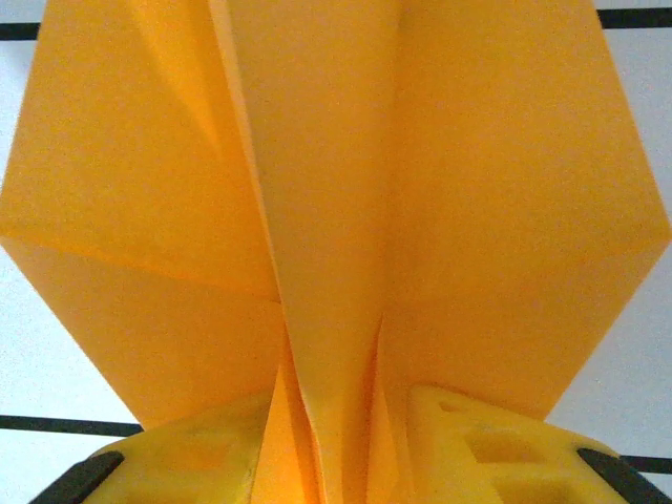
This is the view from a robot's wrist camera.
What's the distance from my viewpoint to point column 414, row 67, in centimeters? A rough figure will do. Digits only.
9
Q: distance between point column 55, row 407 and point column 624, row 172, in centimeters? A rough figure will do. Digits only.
15
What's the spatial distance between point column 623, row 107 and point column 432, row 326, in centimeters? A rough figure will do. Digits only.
6
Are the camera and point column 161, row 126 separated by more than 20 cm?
no
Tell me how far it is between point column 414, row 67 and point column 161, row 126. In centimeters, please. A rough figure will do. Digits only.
5
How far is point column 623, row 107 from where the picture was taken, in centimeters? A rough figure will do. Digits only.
9
